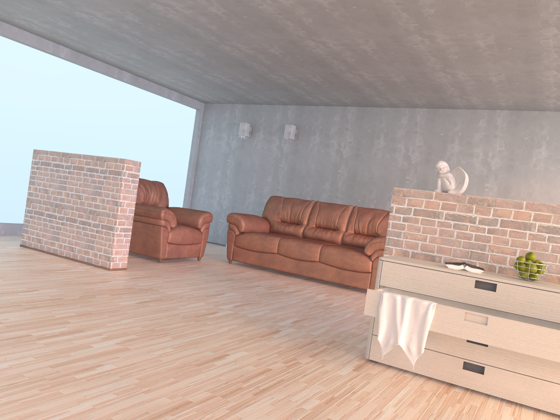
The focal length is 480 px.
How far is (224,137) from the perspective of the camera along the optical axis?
8.53 metres

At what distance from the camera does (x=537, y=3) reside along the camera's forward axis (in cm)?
336

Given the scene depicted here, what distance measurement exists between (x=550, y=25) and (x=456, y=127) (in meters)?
2.96

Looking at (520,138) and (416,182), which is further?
(416,182)

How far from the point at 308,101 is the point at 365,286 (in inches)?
131

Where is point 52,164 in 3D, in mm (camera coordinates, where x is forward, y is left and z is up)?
(5055, 2374, 470)

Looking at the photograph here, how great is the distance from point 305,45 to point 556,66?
7.77 feet

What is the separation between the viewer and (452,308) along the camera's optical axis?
2.40 meters

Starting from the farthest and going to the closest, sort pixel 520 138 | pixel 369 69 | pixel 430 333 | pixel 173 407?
pixel 520 138, pixel 369 69, pixel 430 333, pixel 173 407

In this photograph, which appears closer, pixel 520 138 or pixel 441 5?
pixel 441 5

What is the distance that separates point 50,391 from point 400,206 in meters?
2.29

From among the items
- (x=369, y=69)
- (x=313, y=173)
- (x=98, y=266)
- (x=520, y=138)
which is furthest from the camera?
(x=313, y=173)

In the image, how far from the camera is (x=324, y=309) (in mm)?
4166

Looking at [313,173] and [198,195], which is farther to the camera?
[198,195]

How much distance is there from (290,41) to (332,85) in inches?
61.9

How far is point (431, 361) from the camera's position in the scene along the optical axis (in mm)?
2635

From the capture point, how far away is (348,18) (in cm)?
409

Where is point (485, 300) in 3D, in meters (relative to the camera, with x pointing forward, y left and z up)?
(2.52, -1.07, -0.47)

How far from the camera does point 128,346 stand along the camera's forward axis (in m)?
2.49

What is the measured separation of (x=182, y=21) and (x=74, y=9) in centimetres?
112

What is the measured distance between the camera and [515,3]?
341 cm

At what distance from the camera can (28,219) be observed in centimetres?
519

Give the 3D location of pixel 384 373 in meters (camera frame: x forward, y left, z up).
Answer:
(2.64, -0.57, -0.89)
